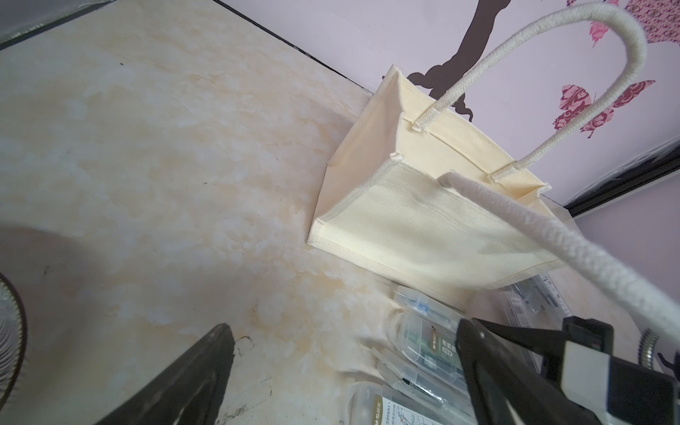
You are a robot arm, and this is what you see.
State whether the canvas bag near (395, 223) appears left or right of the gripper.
right
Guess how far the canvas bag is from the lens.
about 8.7 inches
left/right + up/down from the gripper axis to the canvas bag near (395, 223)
1.9 inches right and 1.0 inches down
